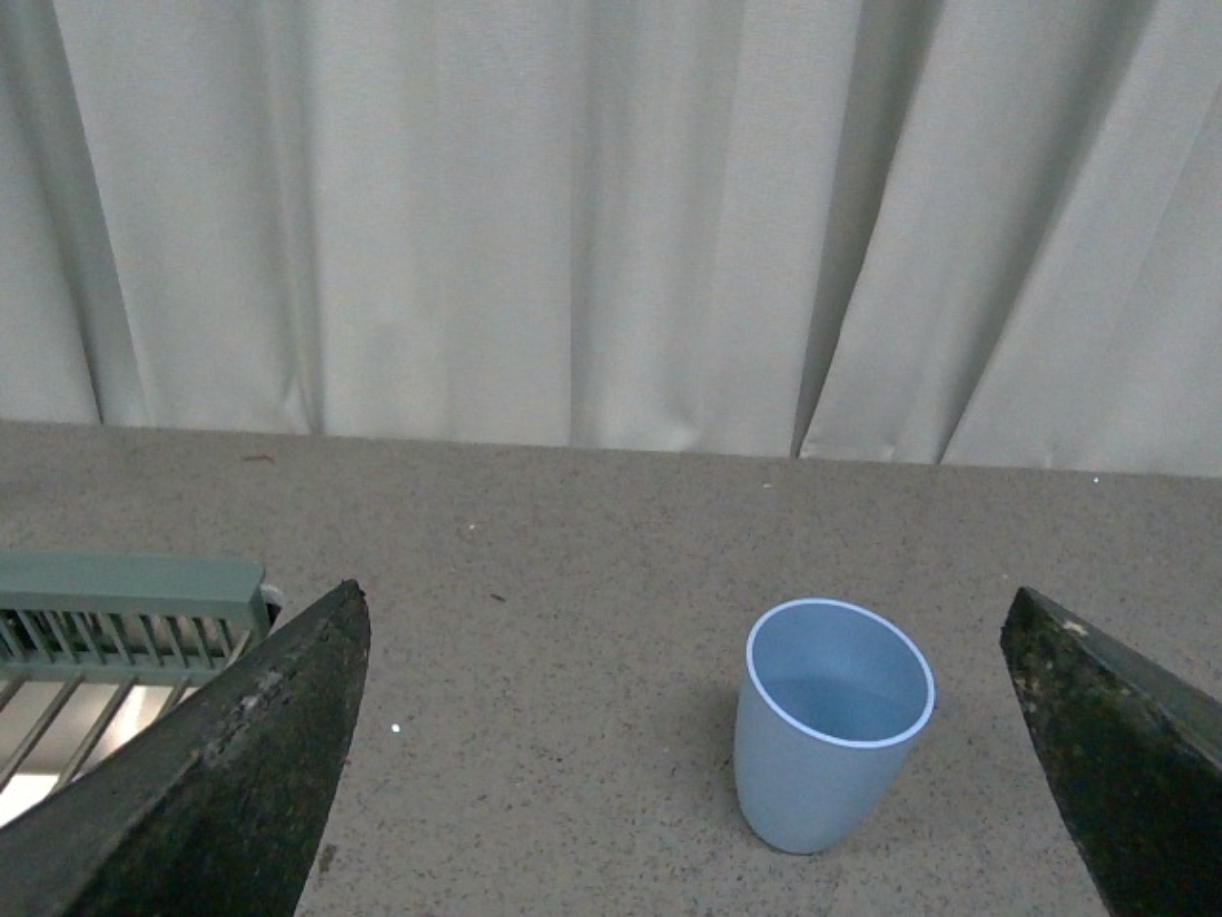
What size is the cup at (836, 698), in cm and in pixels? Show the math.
Real size ≈ 11.3 cm
Endpoints: (814, 850), (850, 604)
Size in pixels = √((850 - 814)² + (850 - 604)²) = 249 px
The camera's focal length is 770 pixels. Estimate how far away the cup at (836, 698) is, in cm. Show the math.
Depth = focal length · real size / size in pixels = 770 · 11.3 / 249 = 34.9 cm
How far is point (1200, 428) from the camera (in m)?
0.64
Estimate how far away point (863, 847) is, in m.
0.37
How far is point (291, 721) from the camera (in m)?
0.08
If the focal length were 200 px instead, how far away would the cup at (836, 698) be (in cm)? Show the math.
Depth = focal length · real size / size in pixels = 200 · 11.3 / 249 = 9.1 cm
